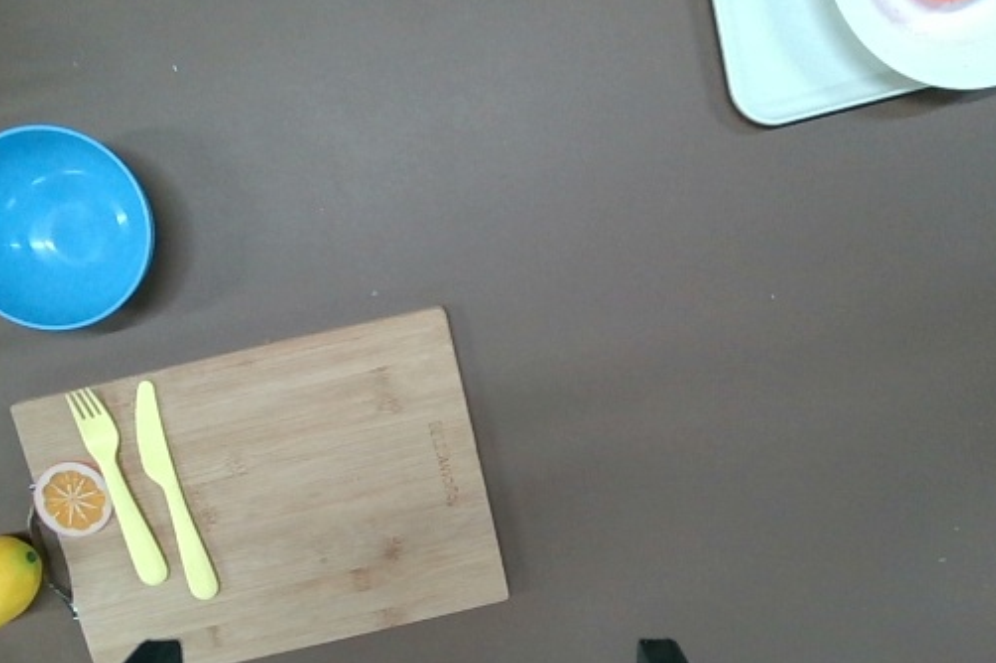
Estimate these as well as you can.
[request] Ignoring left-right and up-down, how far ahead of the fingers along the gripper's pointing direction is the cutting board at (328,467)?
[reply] Approximately 41.6 centimeters.
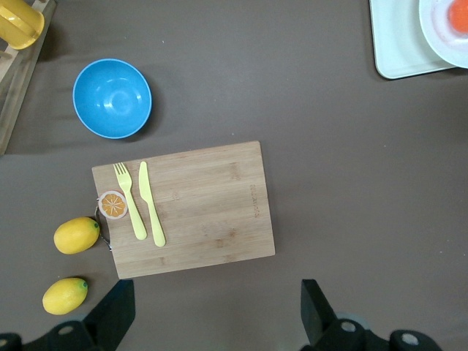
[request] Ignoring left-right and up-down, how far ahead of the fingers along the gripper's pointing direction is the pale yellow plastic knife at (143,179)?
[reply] Approximately 38.8 centimeters.
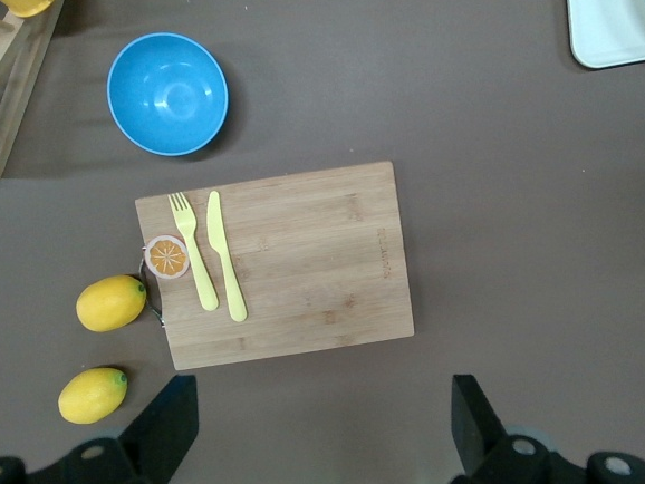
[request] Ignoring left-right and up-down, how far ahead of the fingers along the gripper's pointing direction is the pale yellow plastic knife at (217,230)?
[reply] Approximately 38.8 centimeters.
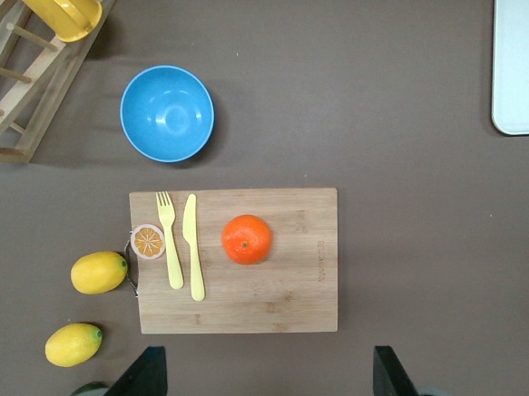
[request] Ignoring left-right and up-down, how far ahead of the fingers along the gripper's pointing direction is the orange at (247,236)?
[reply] Approximately 34.5 centimeters.
